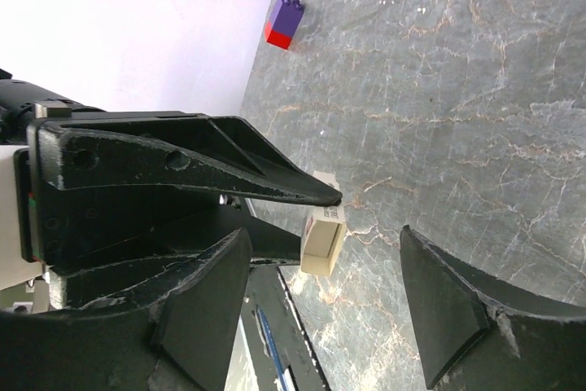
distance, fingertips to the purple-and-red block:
417 mm
